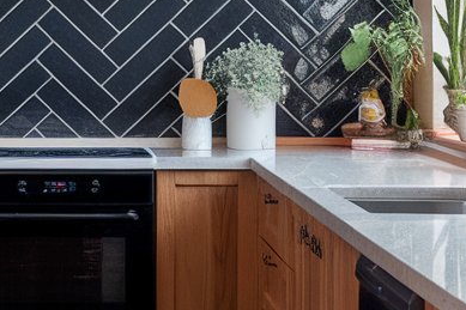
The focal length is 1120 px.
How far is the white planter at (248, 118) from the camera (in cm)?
379.3
